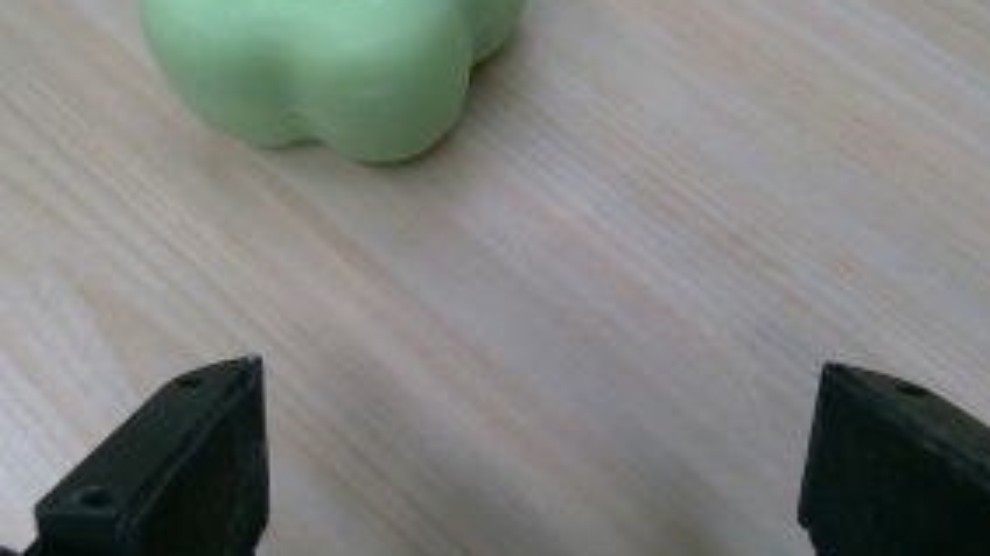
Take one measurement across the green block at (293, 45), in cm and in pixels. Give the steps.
Physical size ≈ 5.8 cm
Edges: (152, 45), (501, 45)
Size in pixels = 501 - 152 = 349 px
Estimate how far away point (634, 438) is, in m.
0.128
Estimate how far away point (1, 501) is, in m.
0.128
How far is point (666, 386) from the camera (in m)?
0.130
